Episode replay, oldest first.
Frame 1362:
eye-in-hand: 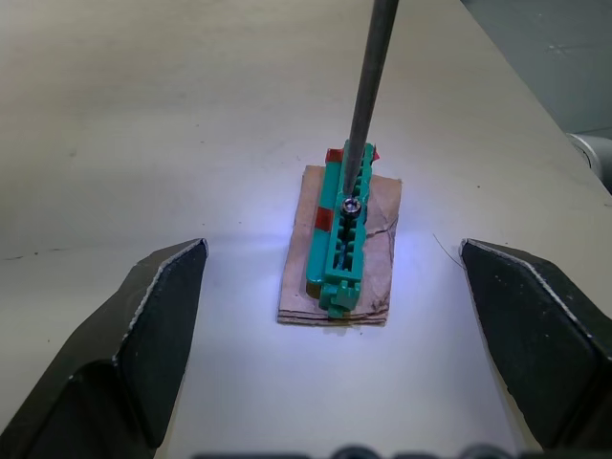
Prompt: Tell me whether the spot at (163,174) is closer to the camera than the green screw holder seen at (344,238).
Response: no

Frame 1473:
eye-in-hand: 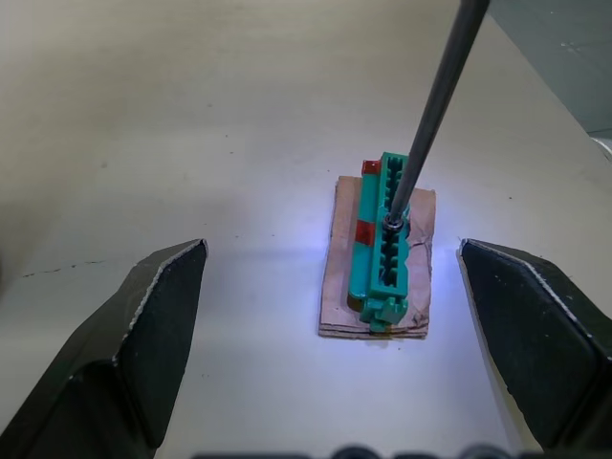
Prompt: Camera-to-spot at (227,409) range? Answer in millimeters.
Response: around 80 millimeters

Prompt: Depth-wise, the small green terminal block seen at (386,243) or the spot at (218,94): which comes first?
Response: the small green terminal block seen at (386,243)

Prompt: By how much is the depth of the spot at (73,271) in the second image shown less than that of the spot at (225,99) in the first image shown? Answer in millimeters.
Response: 37 millimeters

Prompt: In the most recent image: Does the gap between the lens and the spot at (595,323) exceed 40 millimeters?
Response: yes

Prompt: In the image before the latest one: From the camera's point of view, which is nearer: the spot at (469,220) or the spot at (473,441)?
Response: the spot at (473,441)

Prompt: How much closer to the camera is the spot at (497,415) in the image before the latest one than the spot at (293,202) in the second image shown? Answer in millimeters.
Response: 37 millimeters

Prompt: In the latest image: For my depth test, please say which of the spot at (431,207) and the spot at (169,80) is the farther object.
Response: the spot at (169,80)

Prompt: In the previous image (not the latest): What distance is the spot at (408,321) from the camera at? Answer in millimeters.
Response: around 91 millimeters

